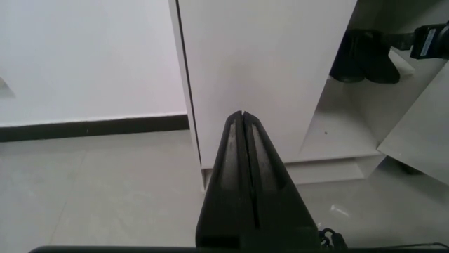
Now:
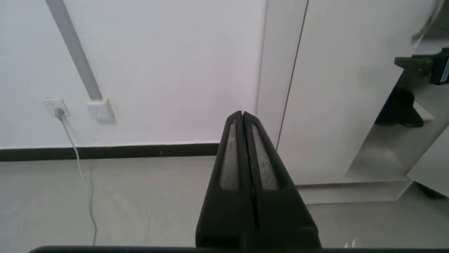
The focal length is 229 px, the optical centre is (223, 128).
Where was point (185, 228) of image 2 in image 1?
[99, 227]
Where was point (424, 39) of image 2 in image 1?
out of view
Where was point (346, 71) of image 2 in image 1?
out of view
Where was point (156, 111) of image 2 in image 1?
[58, 76]
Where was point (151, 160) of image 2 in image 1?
[73, 141]
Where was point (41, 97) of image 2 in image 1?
out of view
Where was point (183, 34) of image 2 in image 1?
out of view
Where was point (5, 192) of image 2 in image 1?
out of view
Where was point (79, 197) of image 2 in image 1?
out of view
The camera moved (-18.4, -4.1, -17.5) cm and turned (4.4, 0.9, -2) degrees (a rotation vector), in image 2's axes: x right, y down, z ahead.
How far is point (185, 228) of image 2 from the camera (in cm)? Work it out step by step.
In image 1: (99, 227)
Lens distortion: small
With the camera's turn undone = (99, 227) rotated by (-4.4, -0.9, 2) degrees = (86, 245)
Disparity in x = 86 - 185 = -99 px
Pixels from centre = 86 - 223 = -137 px
Depth = (focal length * move right - pixels from centre * move ahead) / disparity = (229 * (-18.4) - (-137) * (-17.5)) / (-99) = (-4213.6 - 2397.5) / (-99) = -6611.1 / (-99) = 66.8 cm
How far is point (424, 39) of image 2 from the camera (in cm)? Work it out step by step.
In image 1: out of view, so can't triangulate
Estimated depth: about 50.1 cm
